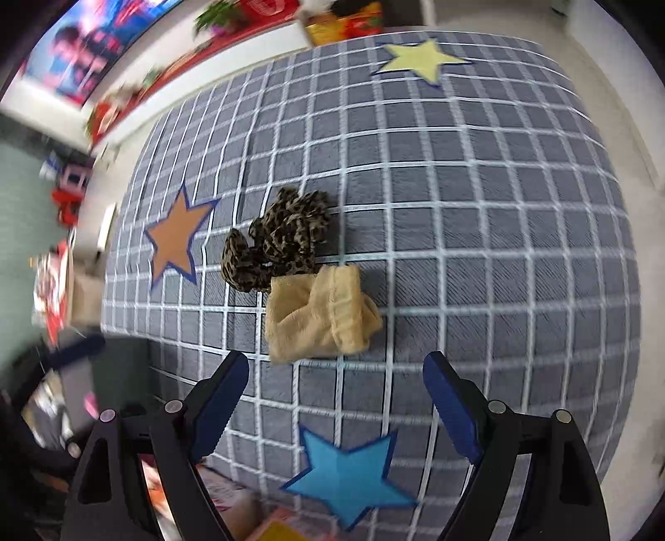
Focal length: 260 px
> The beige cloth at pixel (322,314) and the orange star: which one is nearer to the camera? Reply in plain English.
The beige cloth is in front.
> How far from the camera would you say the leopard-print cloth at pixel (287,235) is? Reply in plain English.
It's about 196mm away.
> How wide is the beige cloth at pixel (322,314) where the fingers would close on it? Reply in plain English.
Around 78mm across.
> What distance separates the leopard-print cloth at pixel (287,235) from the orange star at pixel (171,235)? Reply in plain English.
214mm
